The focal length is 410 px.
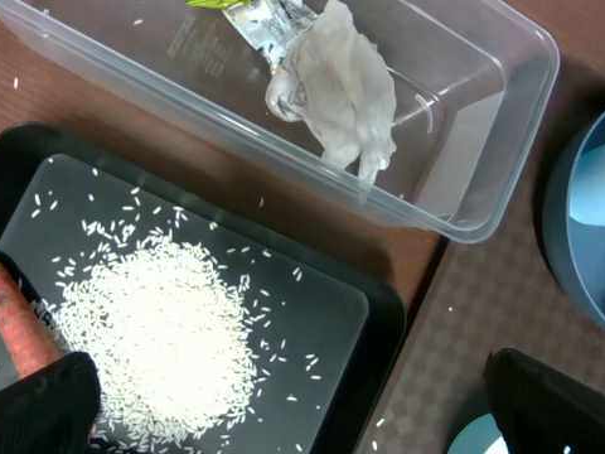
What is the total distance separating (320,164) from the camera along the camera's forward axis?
0.209 m

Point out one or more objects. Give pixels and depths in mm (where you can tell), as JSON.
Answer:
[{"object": "carrot", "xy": [15, 329], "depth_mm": 236}, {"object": "clear tub", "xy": [475, 126]}, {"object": "black tray", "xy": [388, 314], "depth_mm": 291}]

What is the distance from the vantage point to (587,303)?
292 millimetres

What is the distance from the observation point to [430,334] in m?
0.314

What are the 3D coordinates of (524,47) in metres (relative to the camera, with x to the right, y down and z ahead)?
(0.129, -0.104, 0.239)

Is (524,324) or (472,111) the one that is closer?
(472,111)

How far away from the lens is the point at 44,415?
74 mm

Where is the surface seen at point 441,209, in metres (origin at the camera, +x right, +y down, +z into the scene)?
(0.090, -0.011, 0.268)

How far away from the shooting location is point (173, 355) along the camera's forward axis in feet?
0.893

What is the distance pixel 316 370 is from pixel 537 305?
18.8cm

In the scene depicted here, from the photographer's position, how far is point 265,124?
29.3 centimetres

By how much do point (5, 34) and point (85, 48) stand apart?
0.430ft

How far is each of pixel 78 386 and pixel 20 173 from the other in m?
0.220

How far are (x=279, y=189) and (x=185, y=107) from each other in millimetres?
105

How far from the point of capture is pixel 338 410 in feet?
0.953

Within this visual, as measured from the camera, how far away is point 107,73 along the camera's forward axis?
0.764 ft

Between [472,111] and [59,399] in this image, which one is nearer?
[59,399]
